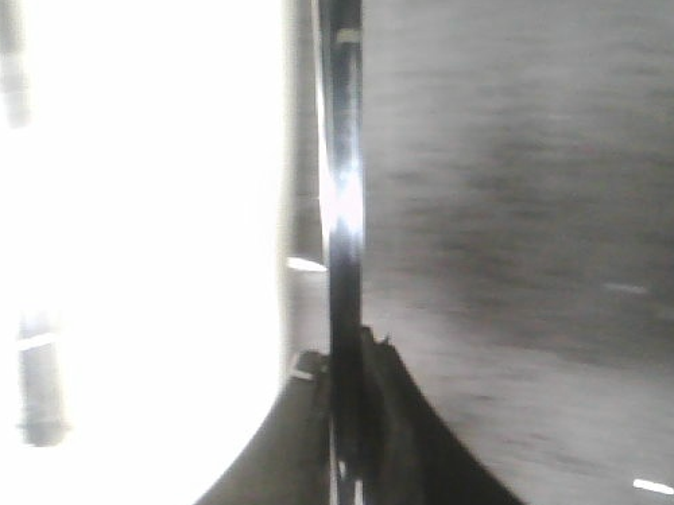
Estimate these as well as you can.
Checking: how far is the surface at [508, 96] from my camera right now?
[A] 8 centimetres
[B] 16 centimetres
[B]
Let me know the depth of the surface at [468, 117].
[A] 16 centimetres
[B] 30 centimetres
[A]
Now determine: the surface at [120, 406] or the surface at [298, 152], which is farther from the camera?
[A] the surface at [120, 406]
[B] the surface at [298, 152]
[A]
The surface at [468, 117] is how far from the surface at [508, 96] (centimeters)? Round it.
1 centimetre
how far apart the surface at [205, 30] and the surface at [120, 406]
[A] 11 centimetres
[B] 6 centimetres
[A]
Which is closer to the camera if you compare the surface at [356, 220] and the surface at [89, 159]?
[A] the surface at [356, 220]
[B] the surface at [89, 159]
[A]
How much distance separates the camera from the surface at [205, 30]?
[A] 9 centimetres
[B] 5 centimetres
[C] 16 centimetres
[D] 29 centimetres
[C]
